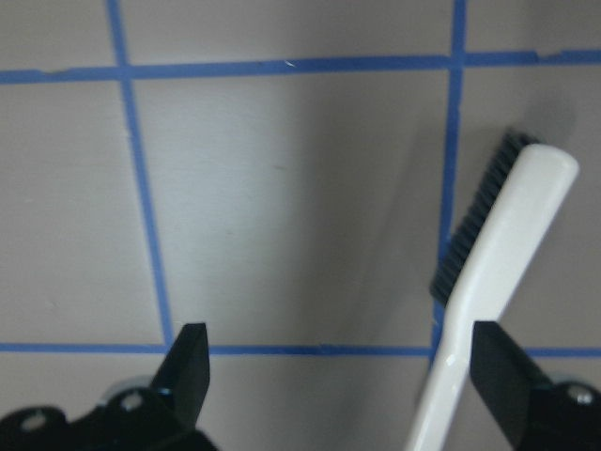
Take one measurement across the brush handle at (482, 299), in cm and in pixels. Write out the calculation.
True size ~ 3.8 cm
Edge pixels: (455, 286), (504, 310)
Size in the image = sqrt((504 - 455)**2 + (310 - 286)**2) = 55 px
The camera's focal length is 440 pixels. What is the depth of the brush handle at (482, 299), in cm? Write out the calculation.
Depth = focal length * true size / size in the image = 440 * 3.8 / 55 = 30.4 cm
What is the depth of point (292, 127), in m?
0.33
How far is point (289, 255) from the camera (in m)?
0.37
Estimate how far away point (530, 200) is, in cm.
28.2
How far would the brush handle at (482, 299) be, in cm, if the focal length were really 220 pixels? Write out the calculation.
Depth = focal length * true size / size in the image = 220 * 3.8 / 55 = 15.2 cm
